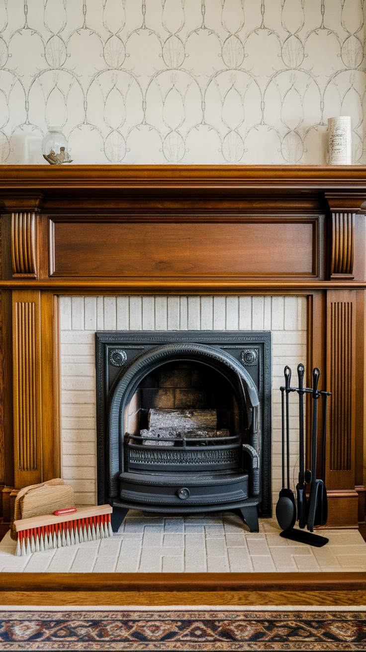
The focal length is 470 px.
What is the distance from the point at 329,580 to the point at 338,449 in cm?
59

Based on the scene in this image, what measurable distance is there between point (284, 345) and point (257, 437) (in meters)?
0.44

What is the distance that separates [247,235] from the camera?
2.12 metres

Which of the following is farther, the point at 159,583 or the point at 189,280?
the point at 189,280

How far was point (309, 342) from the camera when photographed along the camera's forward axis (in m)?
2.18

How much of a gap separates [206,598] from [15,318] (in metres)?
1.39

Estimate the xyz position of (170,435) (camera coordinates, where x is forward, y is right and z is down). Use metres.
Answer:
(2.22, -0.06, 0.52)

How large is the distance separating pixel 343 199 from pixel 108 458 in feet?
5.13

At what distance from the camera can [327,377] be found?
7.06 ft

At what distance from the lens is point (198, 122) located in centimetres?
224

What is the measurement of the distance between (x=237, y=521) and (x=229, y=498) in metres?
0.23

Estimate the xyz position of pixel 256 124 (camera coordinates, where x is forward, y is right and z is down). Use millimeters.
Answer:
(2242, 350, -963)

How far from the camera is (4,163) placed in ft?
7.43

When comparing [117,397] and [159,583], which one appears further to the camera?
[117,397]

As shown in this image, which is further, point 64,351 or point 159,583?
point 64,351

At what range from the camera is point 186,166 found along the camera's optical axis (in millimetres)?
1936

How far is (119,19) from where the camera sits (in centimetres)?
221

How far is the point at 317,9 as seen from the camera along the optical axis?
7.29 ft

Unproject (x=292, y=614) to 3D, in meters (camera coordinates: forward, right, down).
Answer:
(1.58, 0.37, 0.97)

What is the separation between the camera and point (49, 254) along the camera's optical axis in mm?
2133

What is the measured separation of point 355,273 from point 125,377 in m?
1.15
